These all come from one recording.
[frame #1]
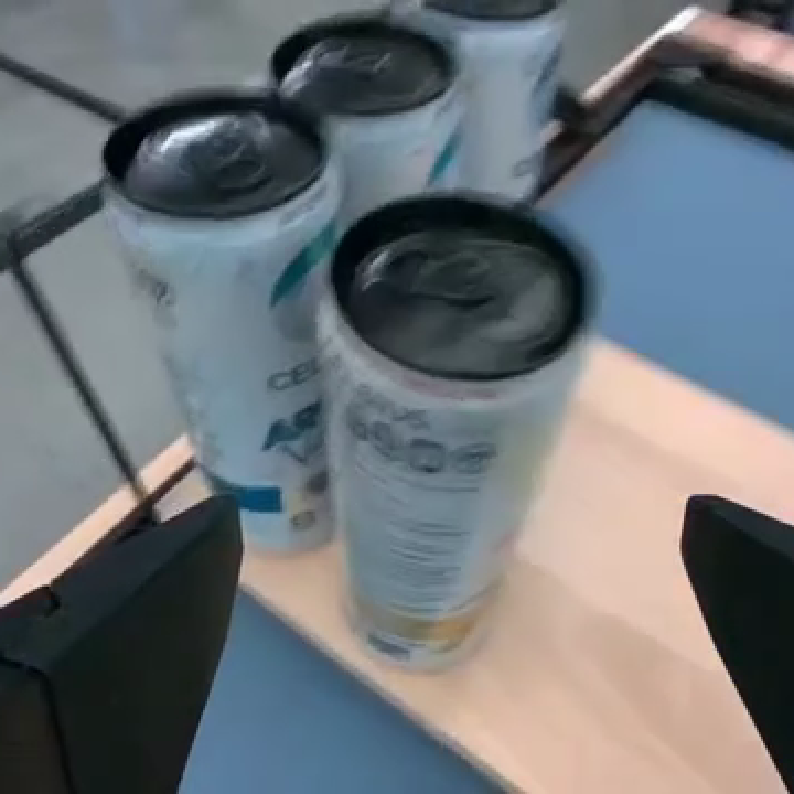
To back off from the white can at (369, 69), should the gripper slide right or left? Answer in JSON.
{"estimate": "right"}
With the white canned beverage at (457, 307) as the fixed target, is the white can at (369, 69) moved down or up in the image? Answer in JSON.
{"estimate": "down"}
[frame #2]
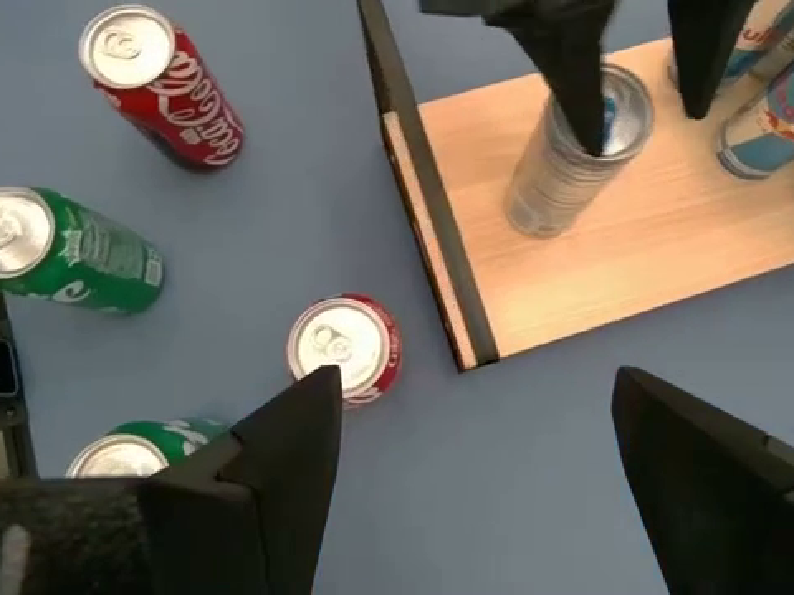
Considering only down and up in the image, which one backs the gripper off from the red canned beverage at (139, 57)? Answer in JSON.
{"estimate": "down"}
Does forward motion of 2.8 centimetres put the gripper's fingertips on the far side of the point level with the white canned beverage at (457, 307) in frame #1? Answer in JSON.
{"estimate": false}
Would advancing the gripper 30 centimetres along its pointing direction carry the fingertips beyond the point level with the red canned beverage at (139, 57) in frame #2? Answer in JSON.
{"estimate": true}
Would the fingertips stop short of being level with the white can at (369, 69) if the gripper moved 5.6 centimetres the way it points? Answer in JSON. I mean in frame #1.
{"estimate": true}
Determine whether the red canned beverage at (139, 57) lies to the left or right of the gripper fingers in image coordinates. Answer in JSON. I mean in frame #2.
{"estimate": "left"}
